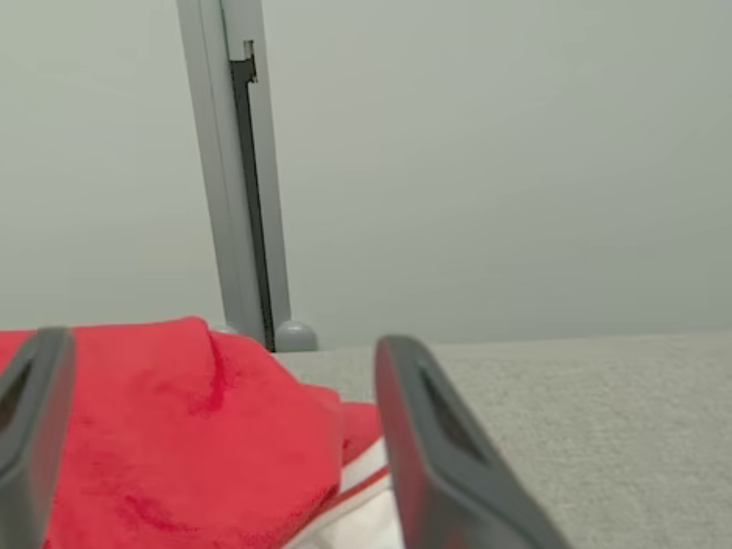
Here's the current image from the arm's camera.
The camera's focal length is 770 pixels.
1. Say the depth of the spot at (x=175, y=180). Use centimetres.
65.8cm.
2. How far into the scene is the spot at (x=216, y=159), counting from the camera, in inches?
25.8in.
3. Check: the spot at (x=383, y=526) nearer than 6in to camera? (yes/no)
No.
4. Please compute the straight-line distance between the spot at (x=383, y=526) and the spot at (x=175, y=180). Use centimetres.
45.4cm.
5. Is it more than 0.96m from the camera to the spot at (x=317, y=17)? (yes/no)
No.
